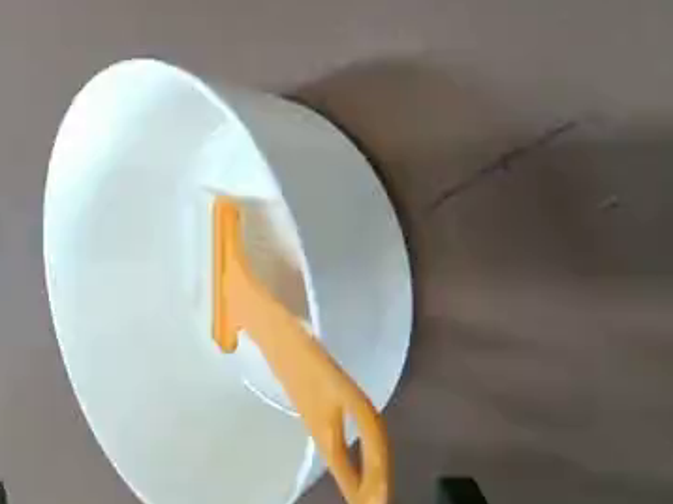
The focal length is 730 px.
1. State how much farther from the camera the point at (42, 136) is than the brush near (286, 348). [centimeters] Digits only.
16.0
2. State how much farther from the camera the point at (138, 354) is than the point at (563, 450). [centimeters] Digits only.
6.5
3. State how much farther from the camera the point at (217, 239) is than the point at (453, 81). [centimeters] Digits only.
3.8
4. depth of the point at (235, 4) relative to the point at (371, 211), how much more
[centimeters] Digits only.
3.9
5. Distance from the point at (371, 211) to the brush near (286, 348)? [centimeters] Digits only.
4.0
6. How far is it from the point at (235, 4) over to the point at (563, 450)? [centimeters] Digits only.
14.3
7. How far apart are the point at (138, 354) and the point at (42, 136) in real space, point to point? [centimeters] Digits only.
13.2
